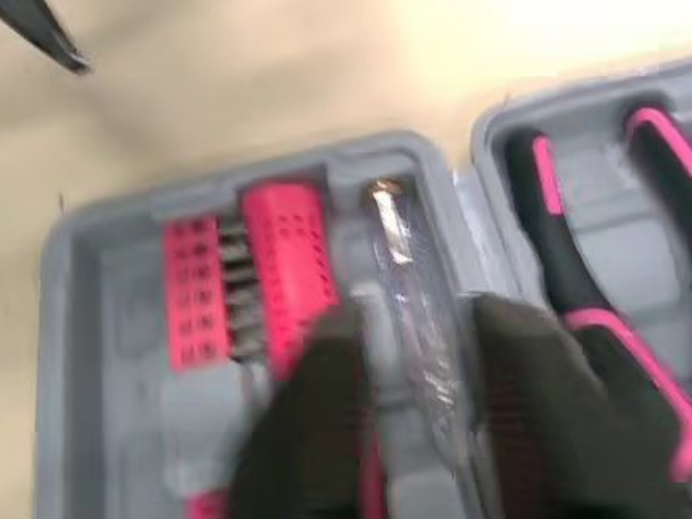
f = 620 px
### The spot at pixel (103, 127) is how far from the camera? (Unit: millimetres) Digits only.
232

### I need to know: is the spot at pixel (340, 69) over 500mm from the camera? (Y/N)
N

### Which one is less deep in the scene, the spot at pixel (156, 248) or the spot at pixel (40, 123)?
spot at pixel (156, 248)

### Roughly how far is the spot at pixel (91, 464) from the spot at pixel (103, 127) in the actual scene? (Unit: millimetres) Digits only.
126

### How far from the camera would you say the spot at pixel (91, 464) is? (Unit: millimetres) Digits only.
164

